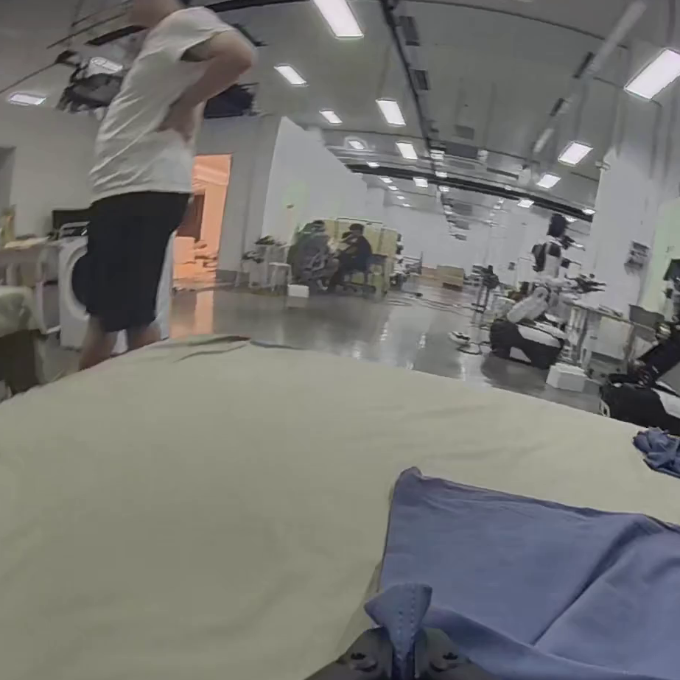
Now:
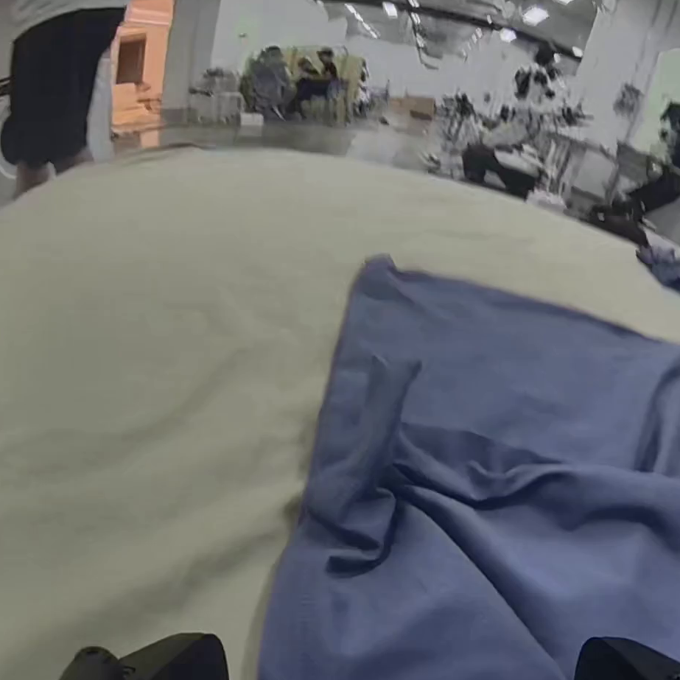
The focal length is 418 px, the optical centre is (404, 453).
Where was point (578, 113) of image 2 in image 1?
[592, 281]
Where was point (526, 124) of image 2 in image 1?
[545, 296]
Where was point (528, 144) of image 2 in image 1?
[550, 313]
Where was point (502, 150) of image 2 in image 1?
[524, 325]
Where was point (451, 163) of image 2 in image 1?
[480, 338]
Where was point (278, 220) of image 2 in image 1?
[318, 445]
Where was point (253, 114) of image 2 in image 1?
[299, 285]
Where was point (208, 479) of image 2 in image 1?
[269, 668]
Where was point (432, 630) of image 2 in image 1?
out of view
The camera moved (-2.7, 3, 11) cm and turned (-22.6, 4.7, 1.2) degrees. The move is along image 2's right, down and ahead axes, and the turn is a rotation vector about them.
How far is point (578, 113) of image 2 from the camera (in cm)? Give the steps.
In image 1: (592, 281)
Lens distortion: too large to triangulate
Depth by eye ≈ 274.2 cm
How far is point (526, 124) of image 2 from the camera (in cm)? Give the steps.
In image 1: (545, 296)
Lens distortion: too large to triangulate
Depth by eye ≈ 288.8 cm
